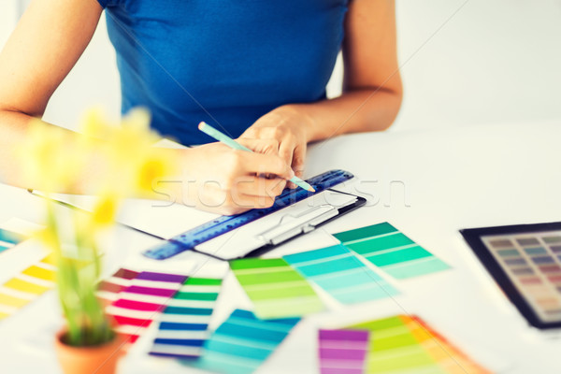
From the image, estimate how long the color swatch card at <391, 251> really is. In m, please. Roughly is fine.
0.14m
